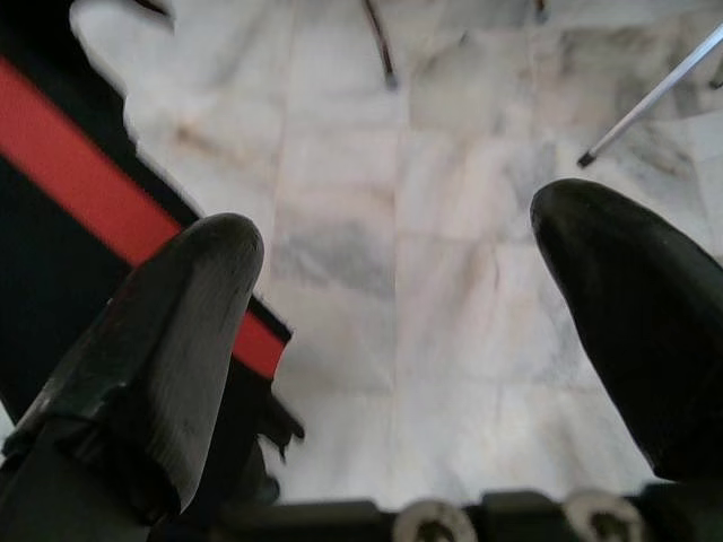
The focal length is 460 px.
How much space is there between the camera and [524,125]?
40.65 inches

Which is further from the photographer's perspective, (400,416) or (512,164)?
(512,164)

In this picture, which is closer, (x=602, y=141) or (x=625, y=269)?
(x=625, y=269)

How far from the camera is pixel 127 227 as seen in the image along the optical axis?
0.687 ft

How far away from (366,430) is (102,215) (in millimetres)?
690

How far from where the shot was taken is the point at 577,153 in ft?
3.308

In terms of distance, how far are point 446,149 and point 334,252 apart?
346 millimetres

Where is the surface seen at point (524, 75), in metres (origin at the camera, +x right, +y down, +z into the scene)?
(0.394, -0.458, 1.086)

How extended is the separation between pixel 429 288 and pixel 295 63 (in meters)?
0.632

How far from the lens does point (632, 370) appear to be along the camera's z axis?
73 millimetres

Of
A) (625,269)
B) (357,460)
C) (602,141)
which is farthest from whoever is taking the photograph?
(602,141)

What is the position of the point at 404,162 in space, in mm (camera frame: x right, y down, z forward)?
(96, -226, 993)

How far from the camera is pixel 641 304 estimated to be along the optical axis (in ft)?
0.230

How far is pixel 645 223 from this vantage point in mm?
73

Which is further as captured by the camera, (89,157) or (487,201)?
(487,201)

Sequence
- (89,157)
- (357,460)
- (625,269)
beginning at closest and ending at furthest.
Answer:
(625,269) < (89,157) < (357,460)

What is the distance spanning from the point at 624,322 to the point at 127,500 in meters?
0.090

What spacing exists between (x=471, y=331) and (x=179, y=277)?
84.0 cm

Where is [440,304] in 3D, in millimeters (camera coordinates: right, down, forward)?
(154, 75, 883)

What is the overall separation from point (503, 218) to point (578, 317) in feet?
2.969

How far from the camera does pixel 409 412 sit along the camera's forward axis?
2.672ft

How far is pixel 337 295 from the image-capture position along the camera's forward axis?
34.95 inches

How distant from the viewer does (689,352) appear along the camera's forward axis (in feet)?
0.201
